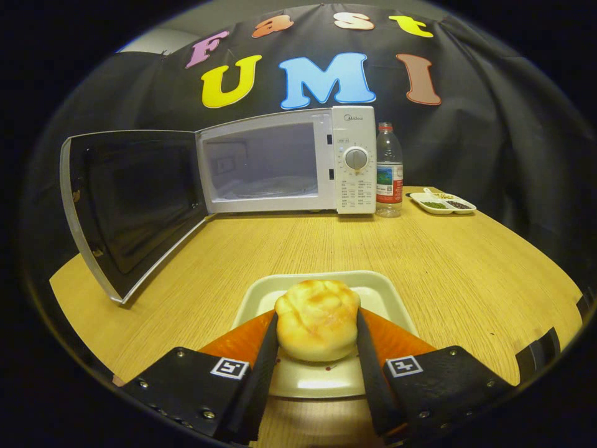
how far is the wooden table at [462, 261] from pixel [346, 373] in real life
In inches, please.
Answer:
9.4 in
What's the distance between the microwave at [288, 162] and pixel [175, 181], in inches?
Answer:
9.5 in
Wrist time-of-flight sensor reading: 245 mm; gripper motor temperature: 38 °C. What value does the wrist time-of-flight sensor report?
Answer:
The wrist time-of-flight sensor reports 245 mm.
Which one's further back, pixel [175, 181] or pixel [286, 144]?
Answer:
pixel [286, 144]
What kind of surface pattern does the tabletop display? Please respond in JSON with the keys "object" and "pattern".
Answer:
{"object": "tabletop", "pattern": "wood grain"}
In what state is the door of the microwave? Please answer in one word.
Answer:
Open
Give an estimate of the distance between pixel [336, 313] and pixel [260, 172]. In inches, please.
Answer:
15.8 in
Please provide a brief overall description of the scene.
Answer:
A gripper with two dark fingers is positioned around a round, bread-like item on a pale tray. Behind it on the table are a white microwave with its door open, a plastic bottle and a divided dish holding small items. Colourful letters reading "Fast UMI" are displayed on a dark backdrop.
